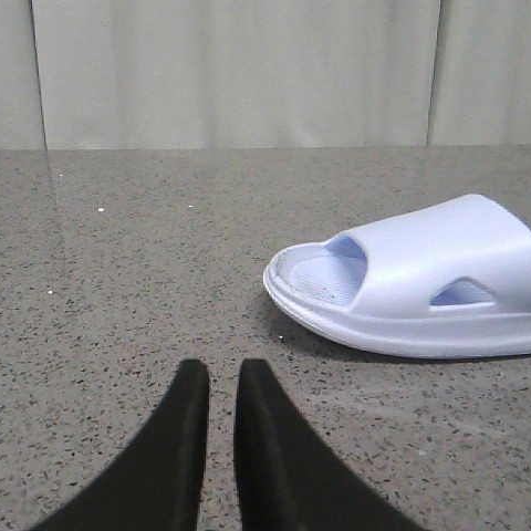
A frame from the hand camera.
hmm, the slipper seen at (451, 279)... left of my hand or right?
right
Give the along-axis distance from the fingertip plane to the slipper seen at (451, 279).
0.133 m
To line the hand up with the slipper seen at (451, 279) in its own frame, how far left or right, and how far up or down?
right by 0.107 m, then down by 0.033 m
